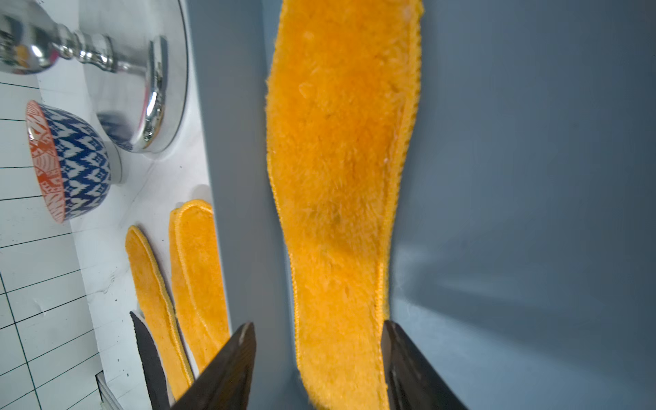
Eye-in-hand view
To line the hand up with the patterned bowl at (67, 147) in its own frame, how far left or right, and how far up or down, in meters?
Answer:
Left: 0.24 meters, up: 0.04 meters
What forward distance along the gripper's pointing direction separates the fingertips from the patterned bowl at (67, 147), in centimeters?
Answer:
15 centimeters
